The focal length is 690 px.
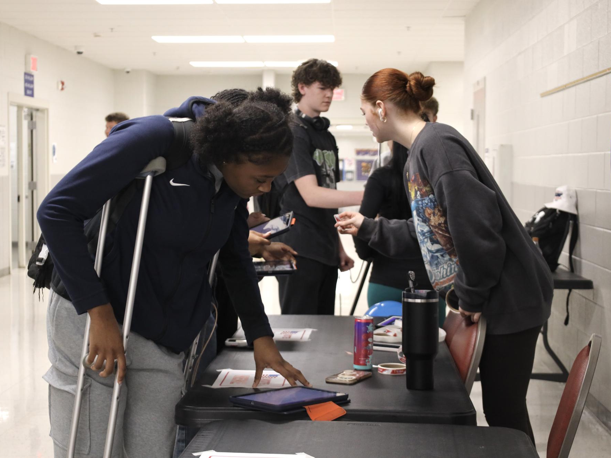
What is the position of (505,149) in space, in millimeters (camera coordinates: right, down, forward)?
(1783, -711, 6166)

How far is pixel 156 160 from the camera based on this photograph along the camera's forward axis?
5.04ft

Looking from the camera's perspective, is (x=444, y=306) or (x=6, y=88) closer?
(x=444, y=306)

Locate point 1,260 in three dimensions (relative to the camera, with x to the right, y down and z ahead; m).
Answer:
(-3.85, 0.40, 8.61)

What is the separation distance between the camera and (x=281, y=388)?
5.44 ft

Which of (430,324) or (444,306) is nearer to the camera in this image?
(430,324)

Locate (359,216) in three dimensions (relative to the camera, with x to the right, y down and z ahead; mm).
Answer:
(215, -49, 2737)

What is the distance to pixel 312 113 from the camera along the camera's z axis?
10.6 ft

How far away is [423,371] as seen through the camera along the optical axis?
1.66 m

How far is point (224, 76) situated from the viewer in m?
13.9

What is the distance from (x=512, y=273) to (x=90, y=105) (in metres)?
11.0

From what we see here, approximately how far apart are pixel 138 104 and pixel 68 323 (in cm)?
1223

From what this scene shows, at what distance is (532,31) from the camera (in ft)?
17.3

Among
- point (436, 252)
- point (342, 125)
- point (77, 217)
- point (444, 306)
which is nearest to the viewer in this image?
point (77, 217)

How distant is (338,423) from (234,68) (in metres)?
12.0

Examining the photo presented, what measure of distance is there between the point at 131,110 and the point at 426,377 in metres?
12.4

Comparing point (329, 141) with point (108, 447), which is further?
point (329, 141)

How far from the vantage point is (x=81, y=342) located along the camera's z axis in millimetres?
1619

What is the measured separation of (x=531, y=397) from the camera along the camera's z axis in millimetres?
4010

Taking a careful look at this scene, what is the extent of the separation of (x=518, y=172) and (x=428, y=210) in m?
3.88

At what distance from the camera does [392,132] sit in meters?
2.36

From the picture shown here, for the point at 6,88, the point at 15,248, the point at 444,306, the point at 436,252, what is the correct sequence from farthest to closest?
the point at 15,248
the point at 6,88
the point at 444,306
the point at 436,252

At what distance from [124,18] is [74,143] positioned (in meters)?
3.32
